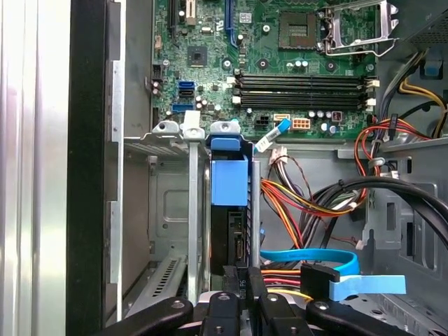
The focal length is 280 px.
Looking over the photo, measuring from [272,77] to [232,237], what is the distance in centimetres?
20.0

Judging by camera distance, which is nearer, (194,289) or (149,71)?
(194,289)

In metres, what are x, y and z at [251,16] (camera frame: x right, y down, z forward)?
(0.030, -0.169, 0.301)

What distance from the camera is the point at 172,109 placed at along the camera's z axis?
293 mm

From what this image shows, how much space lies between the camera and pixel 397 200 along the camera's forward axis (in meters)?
0.258

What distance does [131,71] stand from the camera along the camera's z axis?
0.235m

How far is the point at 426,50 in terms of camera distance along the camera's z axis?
0.286 m

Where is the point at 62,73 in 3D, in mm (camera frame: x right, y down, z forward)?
(-187, -113, 315)

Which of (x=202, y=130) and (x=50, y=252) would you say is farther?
(x=50, y=252)

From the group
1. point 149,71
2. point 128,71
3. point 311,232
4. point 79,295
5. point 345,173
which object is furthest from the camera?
point 345,173

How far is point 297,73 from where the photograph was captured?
301 mm

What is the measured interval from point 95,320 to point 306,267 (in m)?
0.110

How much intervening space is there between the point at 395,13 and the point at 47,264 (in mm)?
463

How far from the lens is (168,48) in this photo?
0.298m

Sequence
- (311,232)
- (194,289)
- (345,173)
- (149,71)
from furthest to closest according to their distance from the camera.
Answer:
1. (345,173)
2. (149,71)
3. (311,232)
4. (194,289)

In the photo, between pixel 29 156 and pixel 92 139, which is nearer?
pixel 92 139

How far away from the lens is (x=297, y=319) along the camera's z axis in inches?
3.62

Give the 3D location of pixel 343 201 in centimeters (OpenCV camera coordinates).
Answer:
(12.1, 3.1, 28.1)

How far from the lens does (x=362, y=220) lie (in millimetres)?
313

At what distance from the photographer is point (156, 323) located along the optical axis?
0.094 meters

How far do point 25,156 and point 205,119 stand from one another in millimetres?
212

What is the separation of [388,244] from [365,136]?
0.109m

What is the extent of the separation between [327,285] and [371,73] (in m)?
0.272
